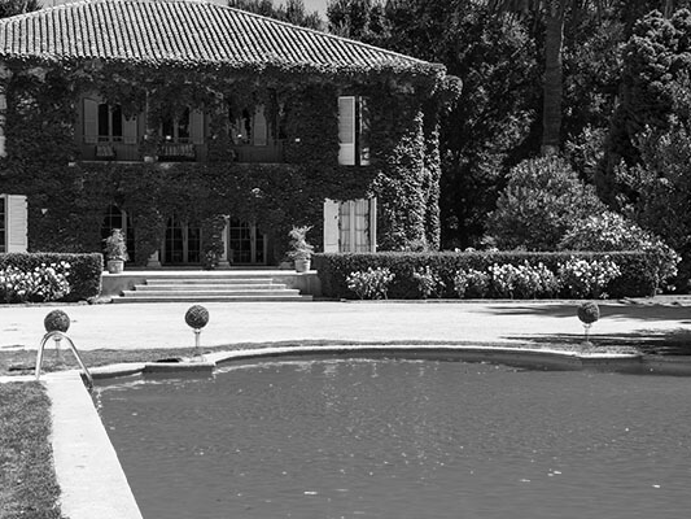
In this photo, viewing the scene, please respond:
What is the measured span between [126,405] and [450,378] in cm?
453

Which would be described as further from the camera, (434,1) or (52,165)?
(434,1)

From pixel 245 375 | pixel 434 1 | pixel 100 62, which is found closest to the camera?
pixel 245 375

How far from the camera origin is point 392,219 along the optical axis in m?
38.5

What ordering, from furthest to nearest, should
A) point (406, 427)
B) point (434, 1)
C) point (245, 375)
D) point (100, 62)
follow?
point (434, 1), point (100, 62), point (245, 375), point (406, 427)

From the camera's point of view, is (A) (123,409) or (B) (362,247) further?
(B) (362,247)

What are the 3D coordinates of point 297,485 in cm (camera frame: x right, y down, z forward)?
(-37, 174, 927)

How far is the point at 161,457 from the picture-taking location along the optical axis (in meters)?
10.3

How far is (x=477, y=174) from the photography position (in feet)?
169

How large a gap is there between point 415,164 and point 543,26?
17129 mm

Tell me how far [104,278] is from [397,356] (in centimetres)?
1562

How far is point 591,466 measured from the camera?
1006 centimetres

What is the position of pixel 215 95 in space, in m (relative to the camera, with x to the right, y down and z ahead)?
(-4.05, -5.12, 37.47)

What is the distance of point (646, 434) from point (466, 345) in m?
6.60

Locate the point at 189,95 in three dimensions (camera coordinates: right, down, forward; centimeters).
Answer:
(-484, -510, 3726)

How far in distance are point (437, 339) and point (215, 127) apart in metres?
19.5

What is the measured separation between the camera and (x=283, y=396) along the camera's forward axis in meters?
14.0

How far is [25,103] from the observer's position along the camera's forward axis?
36122mm

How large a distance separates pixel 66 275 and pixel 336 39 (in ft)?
47.8

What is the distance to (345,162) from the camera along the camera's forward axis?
38.3m

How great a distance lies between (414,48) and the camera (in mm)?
51538

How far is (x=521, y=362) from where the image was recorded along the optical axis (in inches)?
682

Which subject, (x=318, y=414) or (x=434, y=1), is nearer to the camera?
(x=318, y=414)
